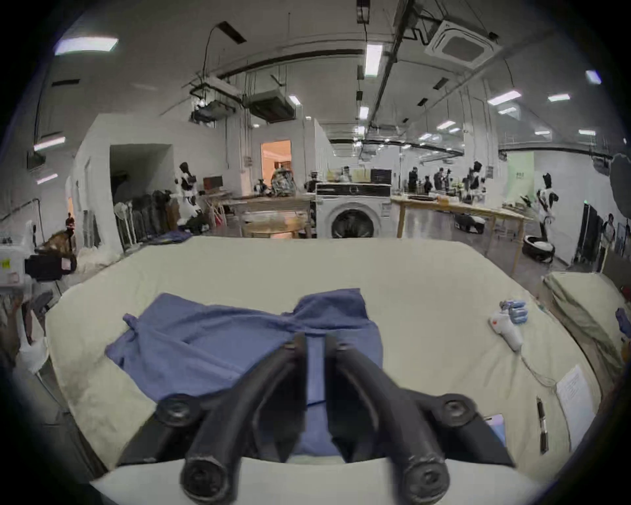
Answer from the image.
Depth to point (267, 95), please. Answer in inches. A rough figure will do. 151
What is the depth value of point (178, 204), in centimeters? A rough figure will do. 405
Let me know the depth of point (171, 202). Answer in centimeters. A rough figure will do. 381
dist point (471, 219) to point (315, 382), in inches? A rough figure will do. 171
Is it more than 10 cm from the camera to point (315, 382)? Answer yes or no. yes
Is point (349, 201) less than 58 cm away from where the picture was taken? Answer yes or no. no
